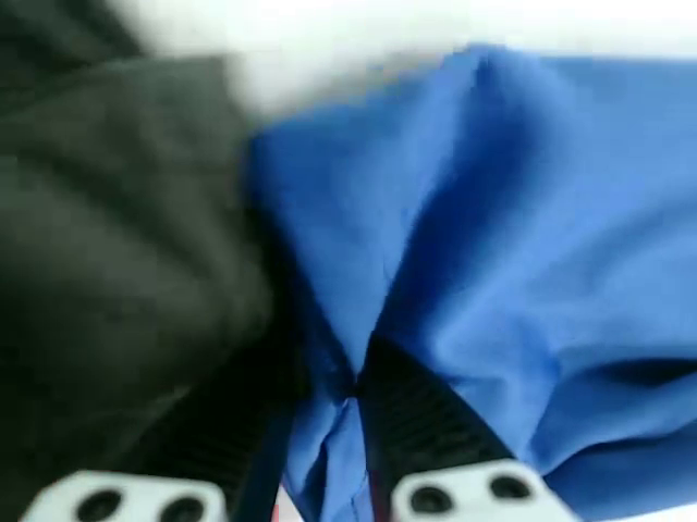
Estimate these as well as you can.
**Question:** Tell me the distance from the viewpoint to the spot at <444, 330>.
**Answer:** Close to 5 inches.

**Question:** Tell me the distance between the camera and the spot at <204, 422>.
**Answer:** About 4 inches.

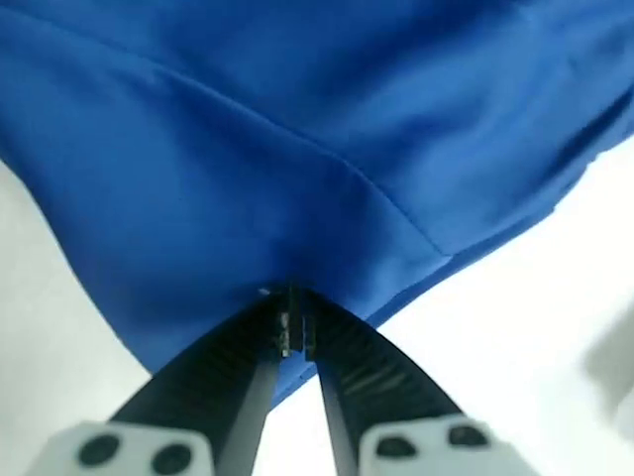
**Question:** Tell me the distance from the viewpoint to the spot at <297, 182>.
**Answer:** Close to 5 inches.

**Question:** Tell me the distance between the camera and the spot at <188, 170>.
**Answer:** About 5 inches.

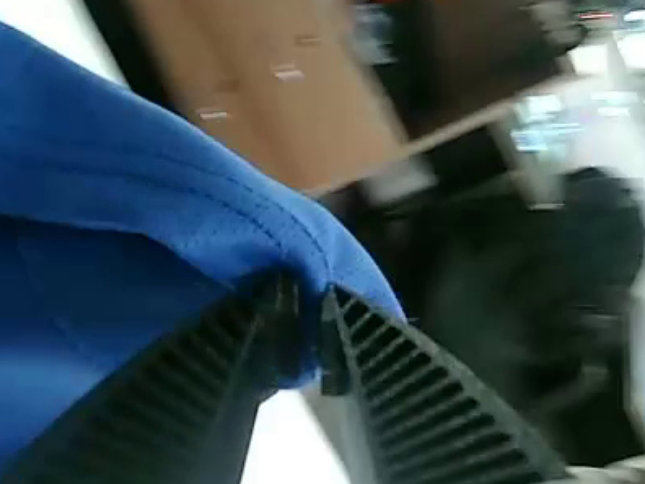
**Question:** Tell me the distance from the viewpoint to the spot at <614, 237>.
**Answer:** Close to 88 inches.

**Question:** Tell me the distance between the camera and the spot at <337, 165>.
**Answer:** About 67 inches.

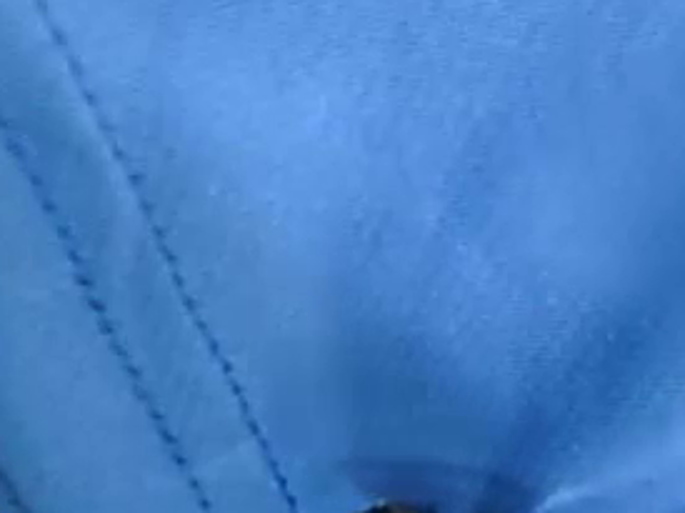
**Question:** Tell me the distance from the viewpoint to the spot at <546, 43>.
**Answer:** Close to 4 inches.

**Question:** Tell me the distance between the camera and the spot at <43, 361>.
**Answer:** About 5 inches.

